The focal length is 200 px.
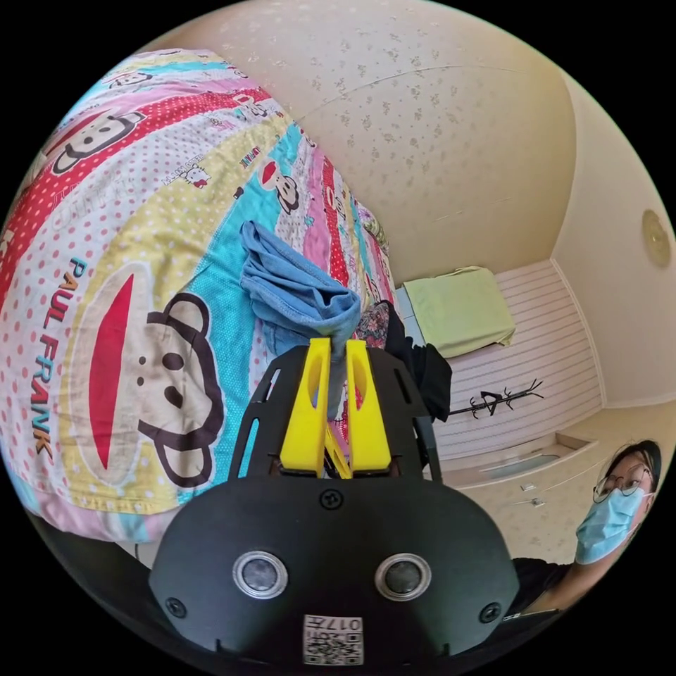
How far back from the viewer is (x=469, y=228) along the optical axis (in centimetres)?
167.7

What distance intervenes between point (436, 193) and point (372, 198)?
23.47 inches

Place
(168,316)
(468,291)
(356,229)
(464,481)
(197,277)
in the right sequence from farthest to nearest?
(468,291) > (464,481) > (356,229) > (197,277) > (168,316)

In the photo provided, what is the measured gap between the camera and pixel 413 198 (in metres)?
1.422

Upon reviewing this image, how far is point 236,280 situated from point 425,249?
89.84 inches

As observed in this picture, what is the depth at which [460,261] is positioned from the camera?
2.178 metres

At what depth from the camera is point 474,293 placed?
216.7 centimetres

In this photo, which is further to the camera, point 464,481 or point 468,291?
point 468,291

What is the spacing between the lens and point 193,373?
203mm

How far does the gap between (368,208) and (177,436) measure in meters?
1.943

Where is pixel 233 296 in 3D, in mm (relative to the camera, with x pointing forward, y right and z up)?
(287, -170, 78)

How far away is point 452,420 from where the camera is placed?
7.661ft

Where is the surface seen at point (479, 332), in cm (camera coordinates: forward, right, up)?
(206.6, 169.2, 15.4)

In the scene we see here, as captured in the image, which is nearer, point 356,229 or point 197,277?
point 197,277

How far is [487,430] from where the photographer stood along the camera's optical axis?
208.2cm

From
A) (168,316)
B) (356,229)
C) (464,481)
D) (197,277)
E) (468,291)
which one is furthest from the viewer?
(468,291)

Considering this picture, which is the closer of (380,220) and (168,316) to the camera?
(168,316)

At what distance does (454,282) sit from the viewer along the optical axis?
2293 millimetres

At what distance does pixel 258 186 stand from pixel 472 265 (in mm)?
2822

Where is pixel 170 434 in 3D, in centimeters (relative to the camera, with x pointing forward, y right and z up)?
(14.9, -17.7, -9.3)

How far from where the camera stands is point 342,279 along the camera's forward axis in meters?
0.718

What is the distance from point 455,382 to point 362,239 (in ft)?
7.319

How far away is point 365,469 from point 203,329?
0.875 feet
